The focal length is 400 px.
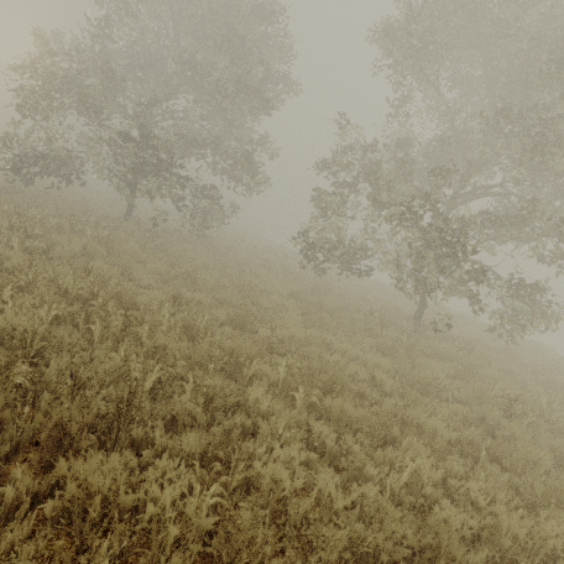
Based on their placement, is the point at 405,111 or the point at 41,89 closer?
the point at 405,111

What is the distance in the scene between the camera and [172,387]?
541 centimetres

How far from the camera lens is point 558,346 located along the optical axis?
29862 millimetres

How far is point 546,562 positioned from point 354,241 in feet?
44.1

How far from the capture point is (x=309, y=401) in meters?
5.61

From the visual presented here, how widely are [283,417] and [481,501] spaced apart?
95.3 inches

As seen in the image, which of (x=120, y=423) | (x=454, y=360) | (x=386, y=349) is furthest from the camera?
(x=454, y=360)

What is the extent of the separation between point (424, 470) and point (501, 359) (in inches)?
437

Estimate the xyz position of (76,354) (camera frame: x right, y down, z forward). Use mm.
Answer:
(-2803, 983, 5700)

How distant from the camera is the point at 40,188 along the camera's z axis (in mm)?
21568

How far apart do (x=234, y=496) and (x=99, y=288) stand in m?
4.89

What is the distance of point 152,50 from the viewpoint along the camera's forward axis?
18959 mm

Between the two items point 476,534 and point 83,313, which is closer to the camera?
point 476,534

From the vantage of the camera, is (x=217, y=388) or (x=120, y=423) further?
(x=217, y=388)

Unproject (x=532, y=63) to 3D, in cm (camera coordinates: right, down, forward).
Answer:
(706, -614, 1042)

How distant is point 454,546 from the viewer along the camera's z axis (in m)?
3.61

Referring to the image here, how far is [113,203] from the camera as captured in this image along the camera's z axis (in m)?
25.2

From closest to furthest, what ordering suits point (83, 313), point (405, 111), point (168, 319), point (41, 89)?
point (83, 313)
point (168, 319)
point (405, 111)
point (41, 89)

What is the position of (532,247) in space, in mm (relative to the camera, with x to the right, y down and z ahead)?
(7453, -1012, 11212)

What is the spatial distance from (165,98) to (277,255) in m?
10.0

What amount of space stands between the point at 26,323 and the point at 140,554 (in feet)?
11.0

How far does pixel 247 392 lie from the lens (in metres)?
5.43

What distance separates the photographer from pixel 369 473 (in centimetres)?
483
